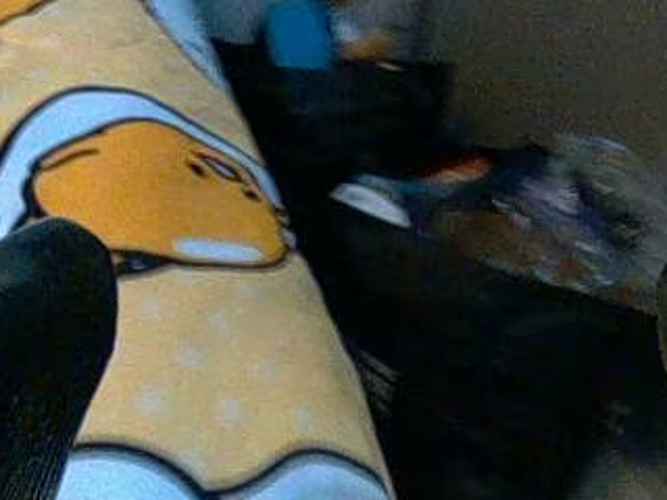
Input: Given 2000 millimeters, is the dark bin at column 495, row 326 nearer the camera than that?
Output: Yes
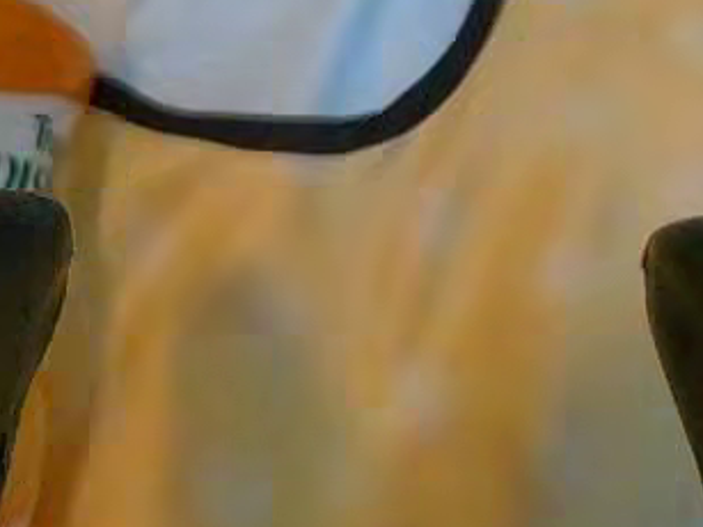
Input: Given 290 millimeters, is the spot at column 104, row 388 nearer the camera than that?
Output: Yes
